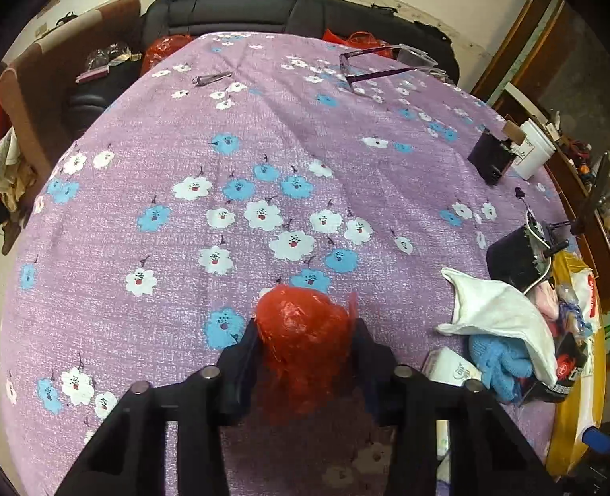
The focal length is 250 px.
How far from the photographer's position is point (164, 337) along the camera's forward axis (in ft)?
0.36

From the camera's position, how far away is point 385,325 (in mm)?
140

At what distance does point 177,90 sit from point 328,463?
1.193 ft

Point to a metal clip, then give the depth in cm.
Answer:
(210, 77), 23.6 cm

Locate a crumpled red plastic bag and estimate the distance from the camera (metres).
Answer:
(304,335), 0.093 metres

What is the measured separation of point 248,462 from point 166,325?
0.09 meters

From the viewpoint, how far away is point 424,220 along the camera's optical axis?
0.19 m

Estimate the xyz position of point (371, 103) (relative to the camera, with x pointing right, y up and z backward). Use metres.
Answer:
(0.086, 0.192, -0.274)

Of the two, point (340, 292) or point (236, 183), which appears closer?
point (340, 292)

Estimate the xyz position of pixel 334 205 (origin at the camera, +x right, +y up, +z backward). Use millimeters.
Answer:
(21, 30, -170)

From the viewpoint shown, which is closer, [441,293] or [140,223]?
[140,223]

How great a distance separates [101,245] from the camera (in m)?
0.12

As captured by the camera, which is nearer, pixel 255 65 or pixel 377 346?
pixel 377 346

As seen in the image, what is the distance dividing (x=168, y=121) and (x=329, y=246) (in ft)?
0.63

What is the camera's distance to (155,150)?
0.16m

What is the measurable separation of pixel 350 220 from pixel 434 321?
0.302ft

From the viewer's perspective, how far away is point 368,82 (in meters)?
0.32

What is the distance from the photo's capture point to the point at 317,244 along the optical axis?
0.512 feet

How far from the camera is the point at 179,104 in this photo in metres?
0.20
